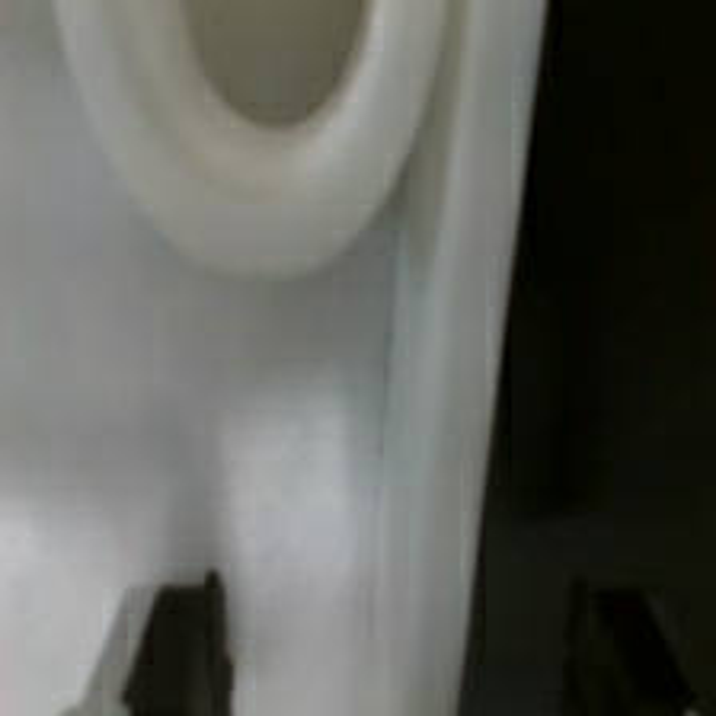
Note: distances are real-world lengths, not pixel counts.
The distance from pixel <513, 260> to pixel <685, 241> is 30 millimetres.
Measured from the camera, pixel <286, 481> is 88 millimetres away.
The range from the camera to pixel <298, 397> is 85 millimetres.
